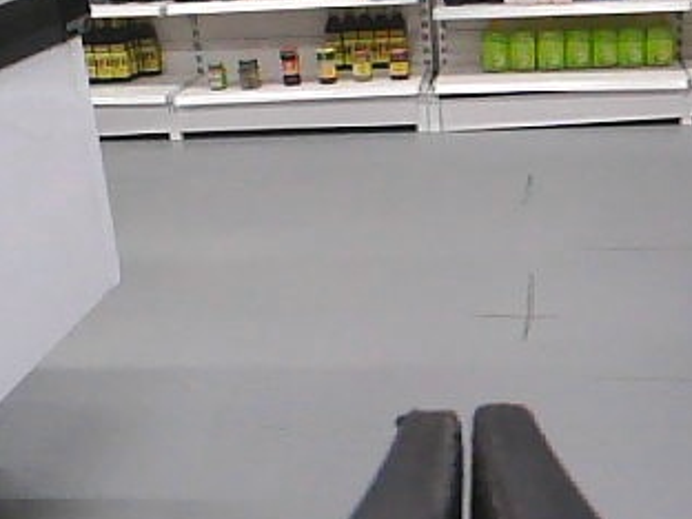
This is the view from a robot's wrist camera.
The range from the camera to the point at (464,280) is 104 inches.
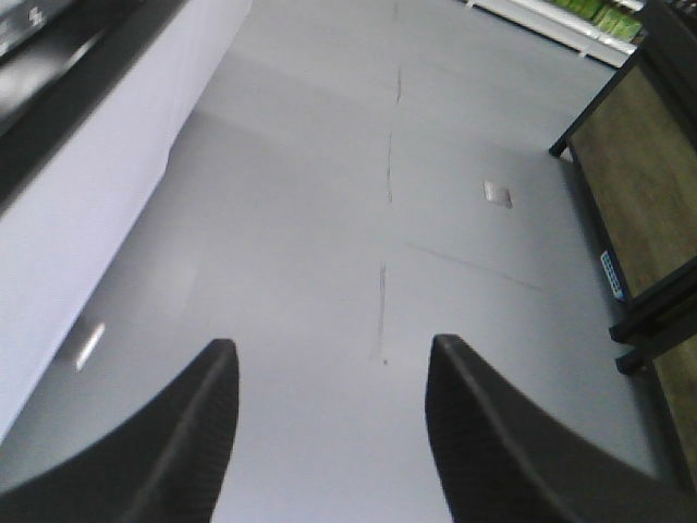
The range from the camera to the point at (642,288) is 69 inches.
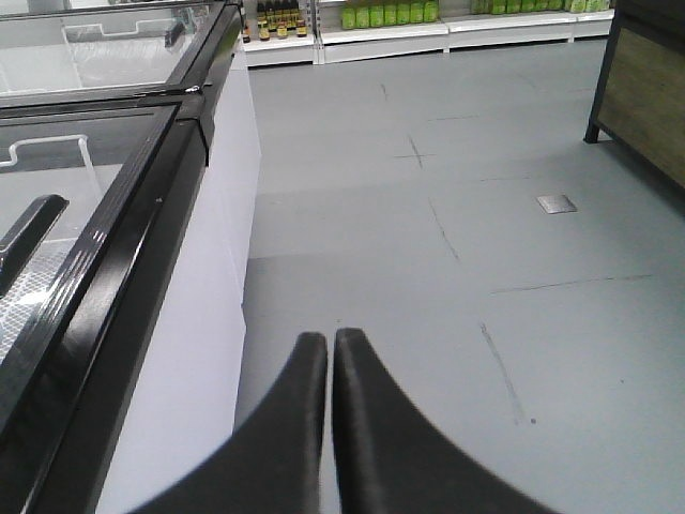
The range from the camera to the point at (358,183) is 90 inches.
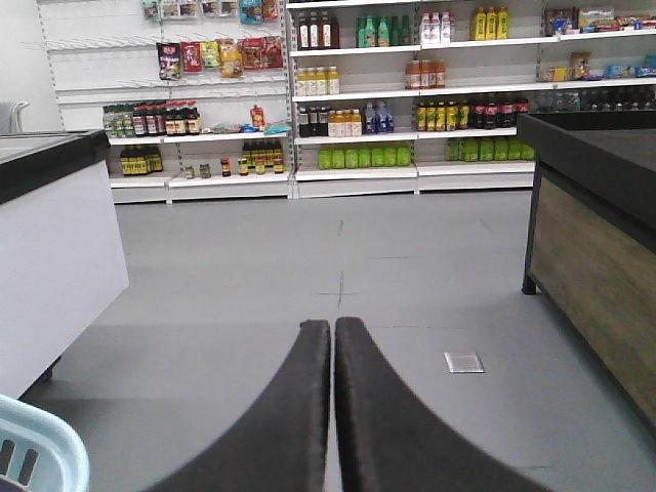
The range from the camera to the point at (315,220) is 128 inches.
